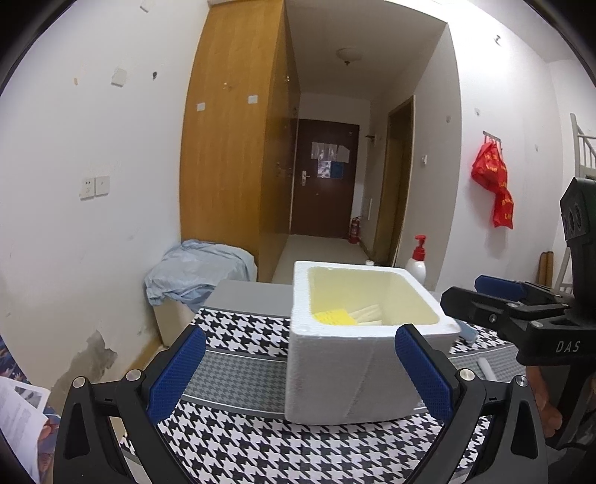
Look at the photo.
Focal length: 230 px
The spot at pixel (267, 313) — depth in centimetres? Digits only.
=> 48.9
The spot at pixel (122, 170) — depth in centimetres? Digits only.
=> 79.3
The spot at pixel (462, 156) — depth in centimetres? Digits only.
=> 111.3
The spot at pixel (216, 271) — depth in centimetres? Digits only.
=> 120.3
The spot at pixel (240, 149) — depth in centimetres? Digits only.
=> 128.7
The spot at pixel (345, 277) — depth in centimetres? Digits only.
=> 33.9
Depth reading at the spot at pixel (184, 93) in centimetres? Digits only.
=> 110.4
